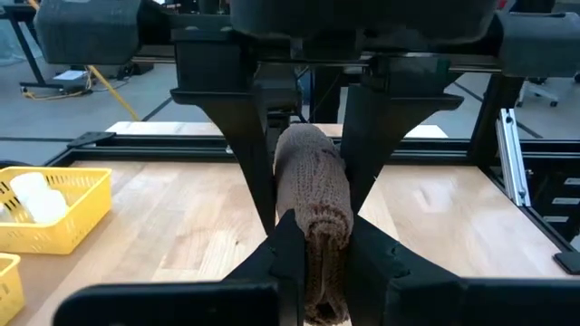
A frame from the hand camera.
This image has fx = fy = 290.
distance from camera to the spot at pixel <109, 247> (millimeters): 361
distance from camera to the brown knitted bar-shaped roll at <312, 196> (millimeters): 97
distance from camera to the spot at pixel <343, 234> (millimeters): 85
distance from camera to the spot at pixel <421, 145> (millimeters): 569
distance from camera to the spot at pixel <289, 111> (millimeters): 512
distance from camera to the spot at pixel <72, 75> (millimeters): 3662
